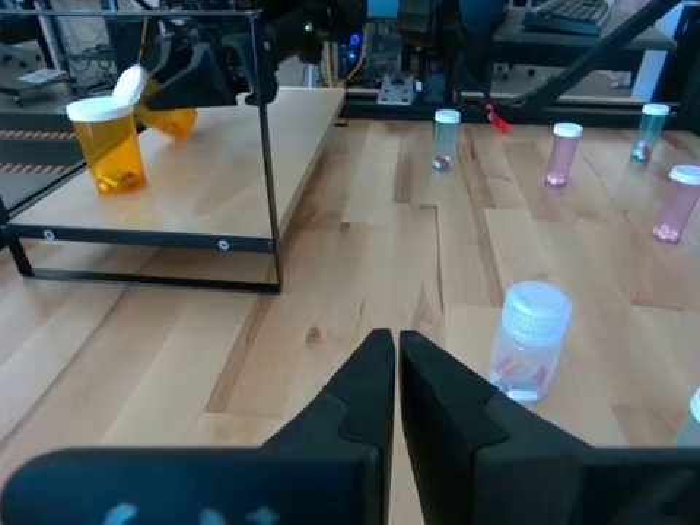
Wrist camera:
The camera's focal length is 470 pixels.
For a person standing where the camera is and facing the same way, which hand, left or right, is farther from the pink bottle at column 689, row 175? Format: JSON
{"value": "left"}
If the camera turned away from the pink bottle at column 689, row 175 by mistake, from which edge of the view would the pink bottle at column 689, row 175 leave, left or right? Format: JSON
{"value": "right"}
